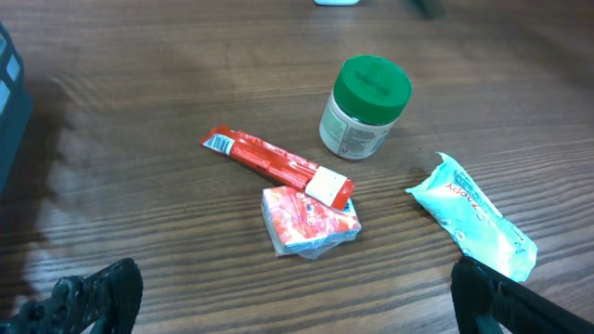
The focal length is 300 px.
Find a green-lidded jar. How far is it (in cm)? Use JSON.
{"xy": [372, 91], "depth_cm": 25.5}
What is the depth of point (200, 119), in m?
0.311
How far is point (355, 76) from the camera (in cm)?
26.0
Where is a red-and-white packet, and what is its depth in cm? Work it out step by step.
Position in the image: (312, 179)
Endpoints: (271, 176), (284, 150)
Apparent size = √((284 - 271)² + (176 - 150)²) = 29 px
Actual size ≈ 2.5 cm
Distance from the camera = focal length × actual size / apparent size = 300 × 2.5 / 29 = 25.9 cm
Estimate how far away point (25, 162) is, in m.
0.254
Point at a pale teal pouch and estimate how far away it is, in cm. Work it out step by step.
Position in the image: (487, 237)
Endpoints: (431, 176), (527, 277)
Apparent size = √((527 - 431)² + (277 - 176)²) = 139 px
Actual size ≈ 12.4 cm
Distance from the camera = focal length × actual size / apparent size = 300 × 12.4 / 139 = 26.8 cm
